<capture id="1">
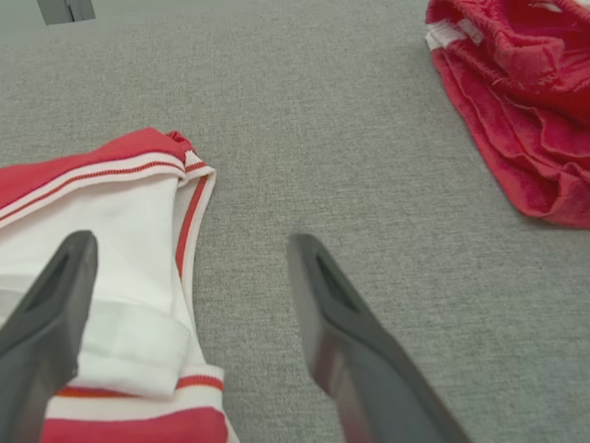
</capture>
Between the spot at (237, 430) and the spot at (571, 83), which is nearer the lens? spot at (237, 430)
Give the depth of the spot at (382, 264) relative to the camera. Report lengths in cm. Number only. 20.2
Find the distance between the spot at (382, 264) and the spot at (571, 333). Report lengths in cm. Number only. 6.3
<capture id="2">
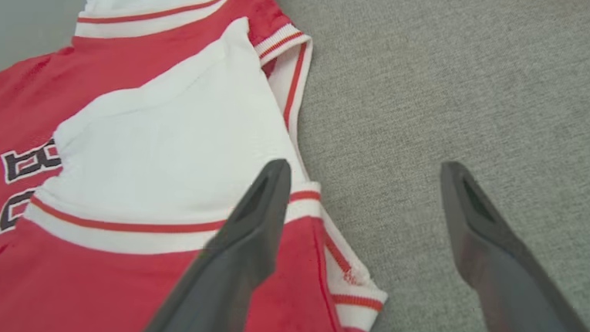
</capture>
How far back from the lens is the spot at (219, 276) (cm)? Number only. 7.5
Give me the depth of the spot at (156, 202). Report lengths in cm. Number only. 18.9
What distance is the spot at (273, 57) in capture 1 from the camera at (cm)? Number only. 30.4
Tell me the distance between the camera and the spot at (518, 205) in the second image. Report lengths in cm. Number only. 13.2
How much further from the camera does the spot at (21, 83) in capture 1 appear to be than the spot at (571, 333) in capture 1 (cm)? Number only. 9.8
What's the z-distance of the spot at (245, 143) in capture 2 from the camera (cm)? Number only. 18.0
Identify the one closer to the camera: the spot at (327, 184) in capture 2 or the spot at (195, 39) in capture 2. spot at (327, 184) in capture 2
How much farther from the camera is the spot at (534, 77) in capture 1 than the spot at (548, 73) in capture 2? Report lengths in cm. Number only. 7.8
